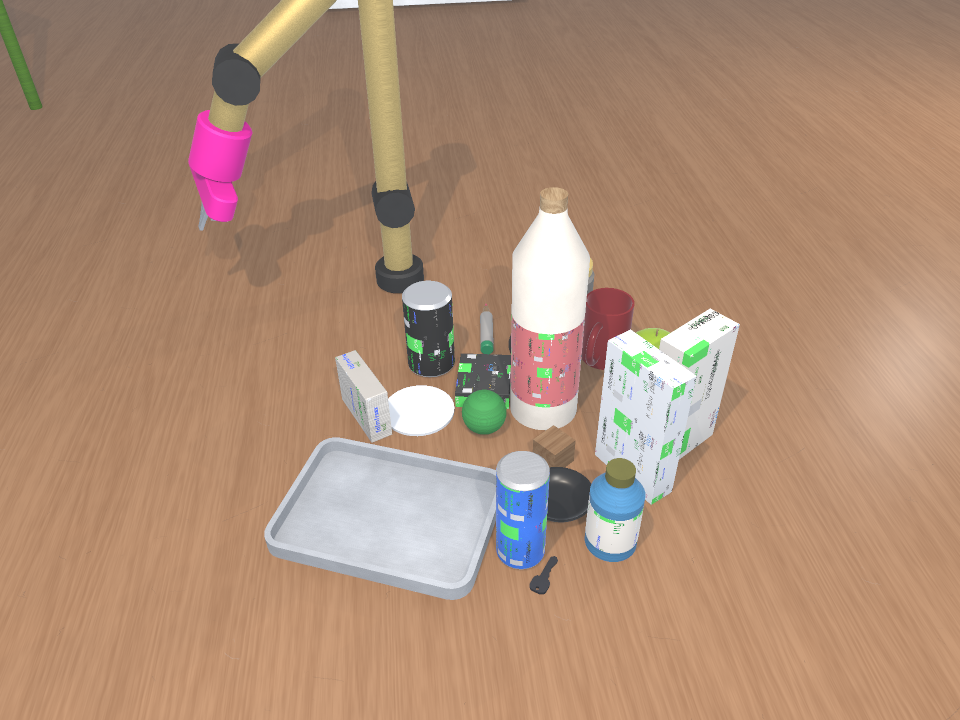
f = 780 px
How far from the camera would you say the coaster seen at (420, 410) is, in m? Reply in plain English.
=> Estimated at 1.023 meters.
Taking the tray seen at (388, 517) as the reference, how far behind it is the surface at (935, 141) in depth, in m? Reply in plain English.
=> Approximately 0.766 meters.
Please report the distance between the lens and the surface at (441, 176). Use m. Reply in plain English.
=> Looks like 1.558 meters.
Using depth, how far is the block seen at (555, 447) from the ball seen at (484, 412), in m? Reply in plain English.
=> Approximately 0.098 meters.
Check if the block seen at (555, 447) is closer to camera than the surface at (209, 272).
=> Yes.
